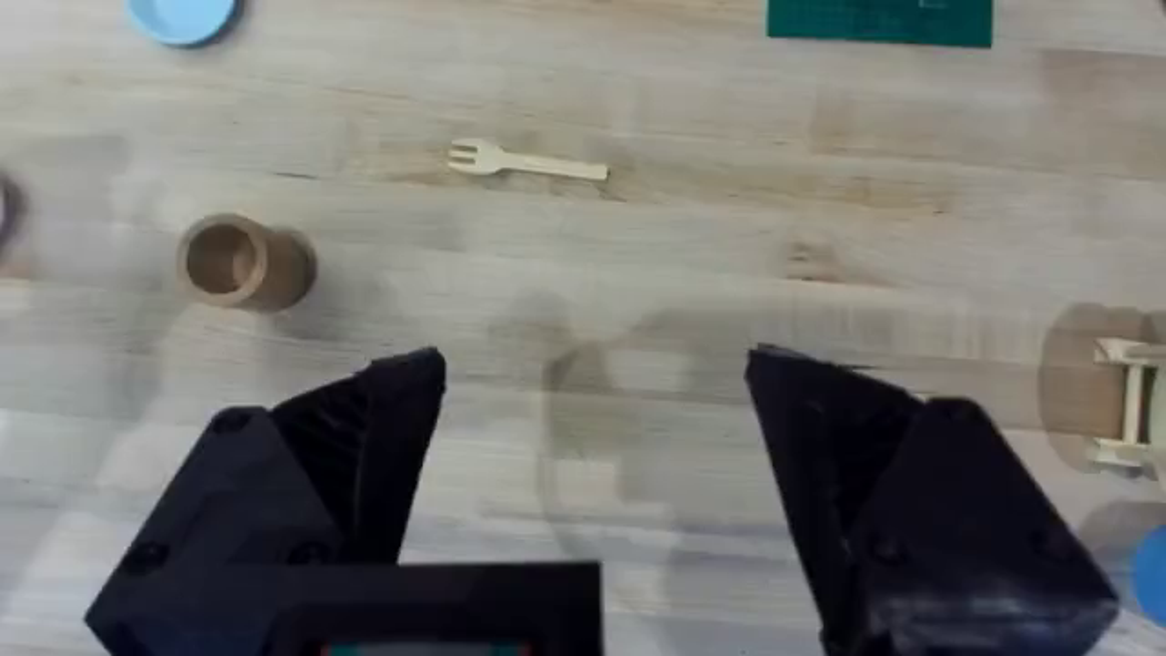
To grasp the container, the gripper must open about 5.5 cm.
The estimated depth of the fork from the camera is 47.1 cm.
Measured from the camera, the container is 44.4 cm away.
